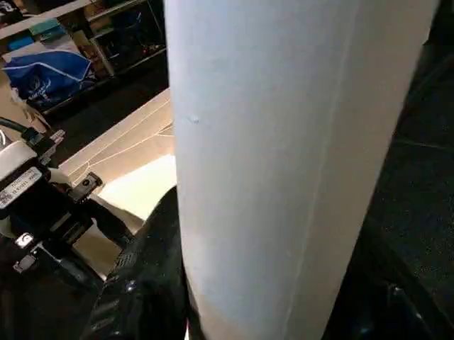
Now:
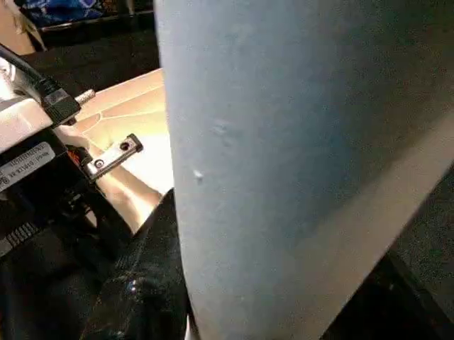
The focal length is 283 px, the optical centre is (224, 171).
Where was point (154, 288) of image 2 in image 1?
on the gripper
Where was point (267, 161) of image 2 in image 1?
out of view
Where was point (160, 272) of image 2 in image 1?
on the gripper
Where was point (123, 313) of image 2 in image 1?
on the gripper
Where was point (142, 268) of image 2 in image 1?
on the gripper
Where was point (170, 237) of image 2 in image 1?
on the gripper
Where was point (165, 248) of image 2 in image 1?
on the gripper
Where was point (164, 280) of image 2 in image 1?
on the gripper
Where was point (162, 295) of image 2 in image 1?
on the gripper
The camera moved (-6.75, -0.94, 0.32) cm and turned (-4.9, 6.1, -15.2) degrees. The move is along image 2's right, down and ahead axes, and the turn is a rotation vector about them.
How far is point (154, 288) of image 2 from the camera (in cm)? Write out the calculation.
Same point in image 1: it moves with the camera, so can't triangulate
Estimated depth ≈ 6.3 cm
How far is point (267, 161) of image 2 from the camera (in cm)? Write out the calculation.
Same point in image 1: out of view, so can't triangulate
Estimated depth ≈ 4.7 cm
